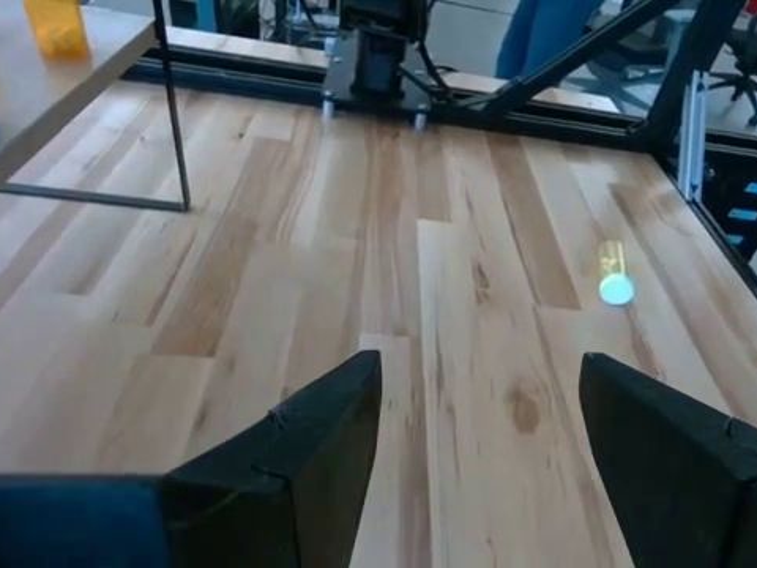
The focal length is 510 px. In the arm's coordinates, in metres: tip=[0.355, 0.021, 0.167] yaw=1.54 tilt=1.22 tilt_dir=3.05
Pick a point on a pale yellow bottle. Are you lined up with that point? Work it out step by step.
Pale yellow bottle: at (67, 40)
Going straight down, the gripper lands: below the image
Gap right in the image: about -0.206 m
Gap up in the image: about 0.212 m
Image right, in the arm's axes = (cos(yaw), sin(yaw)) = (cos(1.54), sin(1.54)) = (0.031, 1.000)
Image up, in the arm's axes = (-sin(yaw), cos(yaw)) = (-1.000, 0.031)
Move = gap right * image right + gap up * image up = -0.206 * (0.031, 1.000) + 0.212 * (-1.000, 0.031) = (-0.218, -0.199) m
New position = tip + move = (0.355, 0.021) + (-0.218, -0.199) = (0.137, -0.178) m
Length of the move = sqrt((-0.218)^2 + (-0.199)^2) = 0.295 m
Lined up (within 0.02 m)? 0.295 >= 0.02, so no
